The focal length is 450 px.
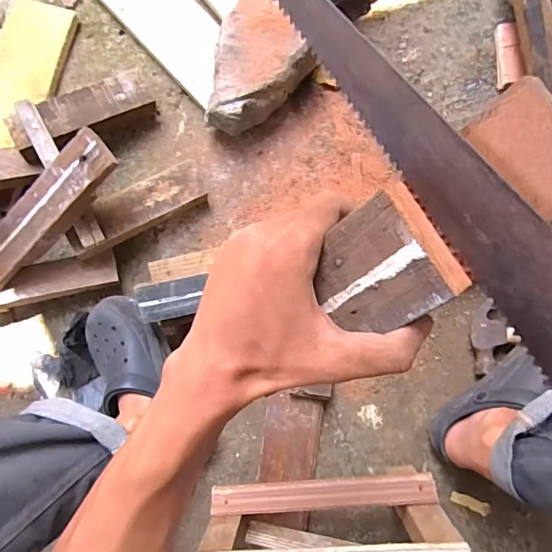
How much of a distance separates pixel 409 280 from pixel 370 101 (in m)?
0.09

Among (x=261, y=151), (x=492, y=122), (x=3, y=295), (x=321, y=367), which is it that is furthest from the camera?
(x=261, y=151)

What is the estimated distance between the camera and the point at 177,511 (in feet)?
0.88

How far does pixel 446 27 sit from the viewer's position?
793mm

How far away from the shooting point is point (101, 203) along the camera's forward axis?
0.68 metres

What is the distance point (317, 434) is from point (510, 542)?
1.060 ft

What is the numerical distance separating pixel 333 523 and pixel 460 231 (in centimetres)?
60.7

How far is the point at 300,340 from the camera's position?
9.09 inches

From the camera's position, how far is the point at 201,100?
0.76 metres

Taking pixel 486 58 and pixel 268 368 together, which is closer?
pixel 268 368

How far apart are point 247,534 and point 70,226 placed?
19.63 inches

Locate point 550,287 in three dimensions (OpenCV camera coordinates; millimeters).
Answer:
(112, 5, 191)

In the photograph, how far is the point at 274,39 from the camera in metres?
0.69

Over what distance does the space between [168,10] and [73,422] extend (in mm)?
672

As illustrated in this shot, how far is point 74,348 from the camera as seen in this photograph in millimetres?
667

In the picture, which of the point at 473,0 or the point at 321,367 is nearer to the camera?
the point at 321,367

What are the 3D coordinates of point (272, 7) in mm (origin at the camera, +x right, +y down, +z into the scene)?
(-7, -382, 690)

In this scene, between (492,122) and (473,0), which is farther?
(473,0)

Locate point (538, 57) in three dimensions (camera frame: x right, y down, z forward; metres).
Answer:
(0.367, -0.303, 0.686)

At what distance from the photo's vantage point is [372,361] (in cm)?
22.2

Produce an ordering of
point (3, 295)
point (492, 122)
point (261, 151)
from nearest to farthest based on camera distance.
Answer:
point (492, 122)
point (3, 295)
point (261, 151)

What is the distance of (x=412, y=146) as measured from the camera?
21.4 centimetres

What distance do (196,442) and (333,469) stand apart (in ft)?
1.62
